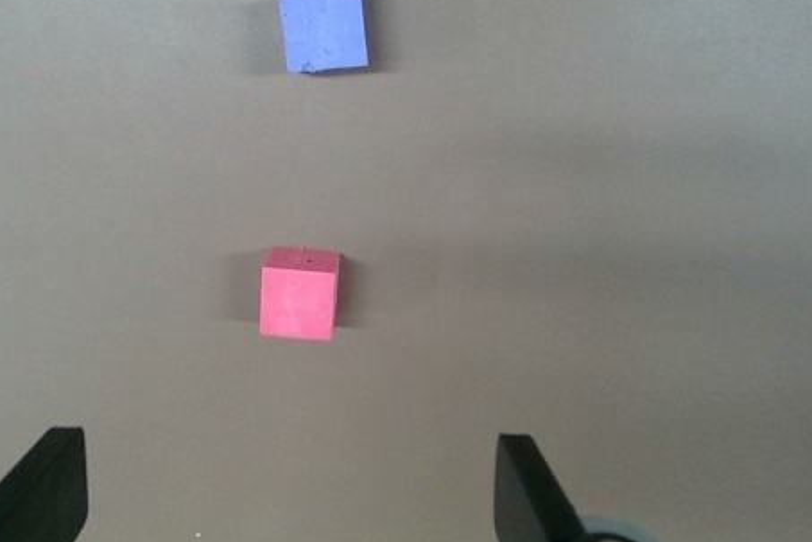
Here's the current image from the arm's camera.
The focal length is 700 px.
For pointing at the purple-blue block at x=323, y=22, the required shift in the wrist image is up.
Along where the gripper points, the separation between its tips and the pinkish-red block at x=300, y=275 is 397mm.
